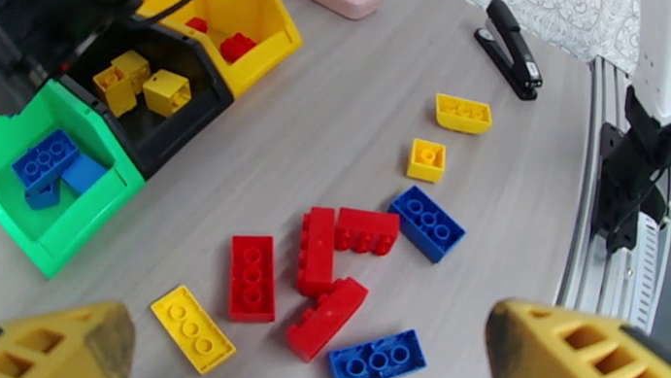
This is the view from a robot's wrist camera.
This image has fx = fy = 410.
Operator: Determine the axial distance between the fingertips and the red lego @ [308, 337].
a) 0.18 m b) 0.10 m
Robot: b) 0.10 m
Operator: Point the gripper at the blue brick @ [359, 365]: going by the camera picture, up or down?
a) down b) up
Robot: a) down
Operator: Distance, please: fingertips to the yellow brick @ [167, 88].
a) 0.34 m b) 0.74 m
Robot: a) 0.34 m
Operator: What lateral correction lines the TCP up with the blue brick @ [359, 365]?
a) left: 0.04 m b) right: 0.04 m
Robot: b) right: 0.04 m
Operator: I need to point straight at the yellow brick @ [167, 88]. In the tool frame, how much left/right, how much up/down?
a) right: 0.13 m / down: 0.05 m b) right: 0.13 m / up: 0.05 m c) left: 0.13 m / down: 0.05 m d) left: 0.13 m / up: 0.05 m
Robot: c) left: 0.13 m / down: 0.05 m
